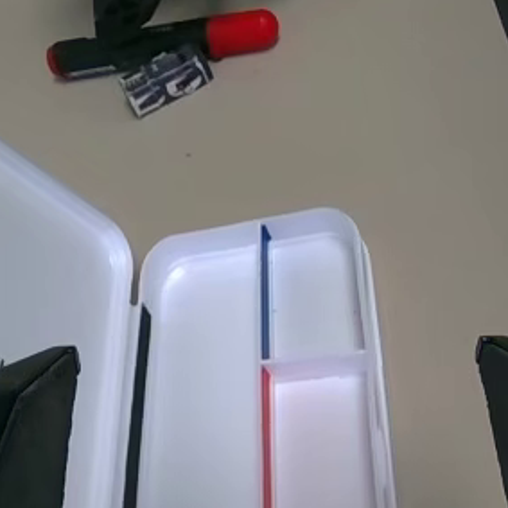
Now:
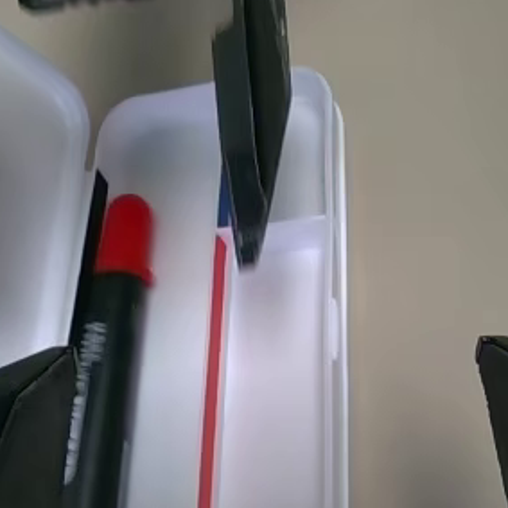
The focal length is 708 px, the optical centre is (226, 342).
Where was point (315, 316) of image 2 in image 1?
[361, 442]
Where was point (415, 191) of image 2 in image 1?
[444, 319]
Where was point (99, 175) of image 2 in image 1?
[144, 308]
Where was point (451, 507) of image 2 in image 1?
out of view
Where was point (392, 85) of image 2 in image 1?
[412, 219]
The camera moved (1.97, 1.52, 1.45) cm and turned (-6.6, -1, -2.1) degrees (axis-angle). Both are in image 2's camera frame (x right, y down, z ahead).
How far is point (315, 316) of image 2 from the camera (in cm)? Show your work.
Match in image 1: (361, 442)
Lens distortion: small
Corrected for the turn = (361, 442) rotated by (6.6, 1, 2.1) degrees = (370, 365)
Shift in x = 370 - 315 = 55 px
Pixels from centre = 370 - 226 = 144 px
Depth = (focal length × move right - pixels from centre × move ahead) / shift = (708 × 1.97 - 144 × 1.45) / 55 = (1394.76 - 208.8) / 55 = 1185.96 / 55 = 21.6 cm
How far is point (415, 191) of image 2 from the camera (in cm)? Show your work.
Match in image 1: (444, 319)
Lens distortion: small
Corrected for the turn = (444, 319) rotated by (6.6, 1, 2.1) degrees = (462, 245)
Shift in y = 245 - 191 = 54 px
Pixels from centre = 245 - 342 = -97 px
Depth = (focal length × move down - pixels from centre × move ahead) / shift = (708 × 1.52 - (-97) × 1.45) / 54 = (1076.16 - (-140.65)) / 54 = 1216.81 / 54 = 22.5 cm
